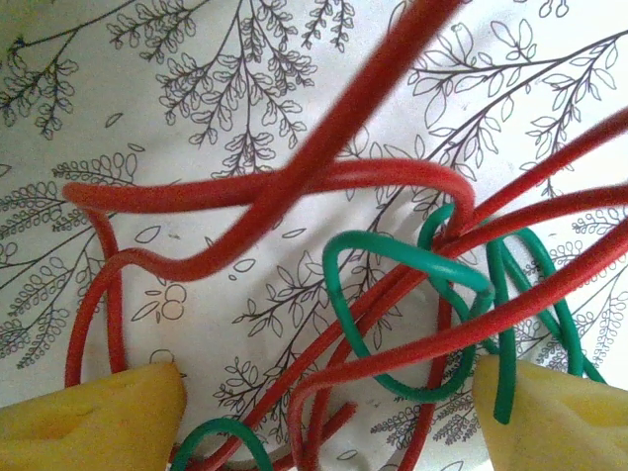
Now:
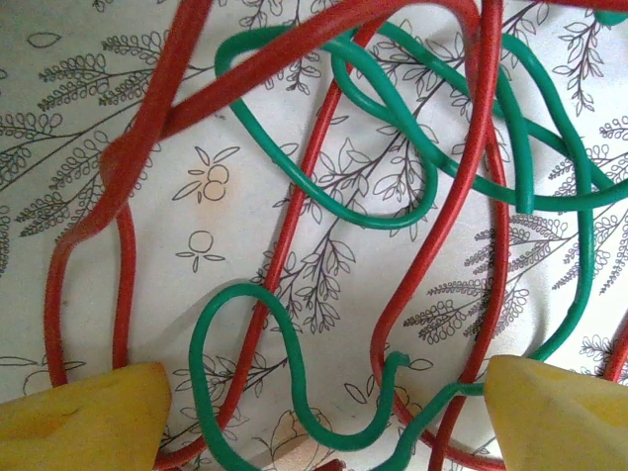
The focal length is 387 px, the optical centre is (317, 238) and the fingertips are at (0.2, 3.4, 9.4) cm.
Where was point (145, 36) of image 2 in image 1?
[95, 160]
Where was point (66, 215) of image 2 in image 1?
[27, 340]
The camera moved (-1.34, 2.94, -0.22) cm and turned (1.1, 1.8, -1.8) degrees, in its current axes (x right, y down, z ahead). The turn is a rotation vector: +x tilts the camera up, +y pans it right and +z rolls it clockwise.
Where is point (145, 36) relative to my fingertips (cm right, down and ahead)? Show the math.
Match in image 1: (95, 160)
Lens distortion: small
Without the rotation = (95, 160) rotated by (-1.1, -1.8, 1.8) degrees = (82, 159)
Parallax in y = 159 - 36 = 123 px
Pixels from centre = 159 - 238 = -79 px
Depth = (focal length × move down - pixels from centre × move ahead) / parallax = (387 × 2.94 - (-79) × (-0.22)) / 123 = (1137.78 - 17.38) / 123 = 1120.4 / 123 = 9.1 cm
Right of the camera = (x - centre x) × depth / focal length = (145 - 317) × 9.1 / 387 = -4.0 cm
Down from the camera = (y - centre y) × depth / focal length = (36 - 238) × 9.1 / 387 = -4.7 cm
From the fingertips = (right, down, depth) - fingertips = (-4.0, -4.7, 9.1) - (0.2, 3.4, 9.4) = (-4.2, -8.1, -0.3) cm
Between the fingers? no
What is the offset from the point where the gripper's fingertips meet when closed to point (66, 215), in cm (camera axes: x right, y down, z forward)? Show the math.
Match in image 1: (27, 340)
Lens distortion: small
Without the rotation = (27, 340) rotated by (-1.1, -1.8, 1.8) degrees = (3, 341)
Parallax in y = 341 - 215 = 126 px
Pixels from centre = 341 - 238 = 103 px
Depth = (focal length × move down - pixels from centre × move ahead) / parallax = (387 × 2.94 - 103 × (-0.22)) / 126 = (1137.78 - (-22.66)) / 126 = 1160.44 / 126 = 9.2 cm
Right of the camera = (x - centre x) × depth / focal length = (66 - 317) × 9.2 / 387 = -6.0 cm
Down from the camera = (y - centre y) × depth / focal length = (215 - 238) × 9.2 / 387 = -0.5 cm
From the fingertips = (right, down, depth) - fingertips = (-6.0, -0.5, 9.2) - (0.2, 3.4, 9.4) = (-6.2, -3.9, -0.2) cm
Between the fingers? no
